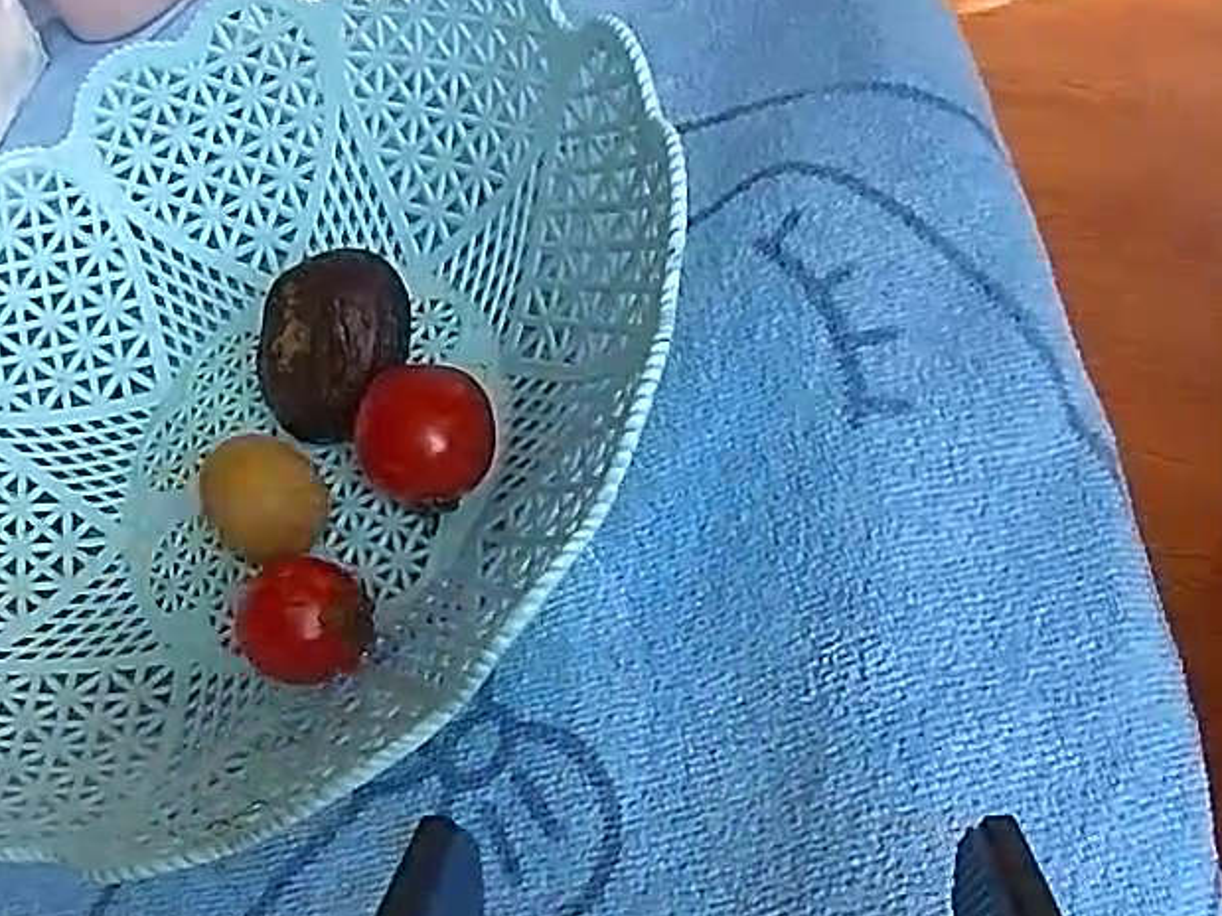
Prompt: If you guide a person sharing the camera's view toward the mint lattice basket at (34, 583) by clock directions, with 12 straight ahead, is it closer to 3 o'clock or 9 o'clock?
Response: 9 o'clock

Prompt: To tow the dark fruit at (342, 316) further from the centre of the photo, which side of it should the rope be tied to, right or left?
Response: left

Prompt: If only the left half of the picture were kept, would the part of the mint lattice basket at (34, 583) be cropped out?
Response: no

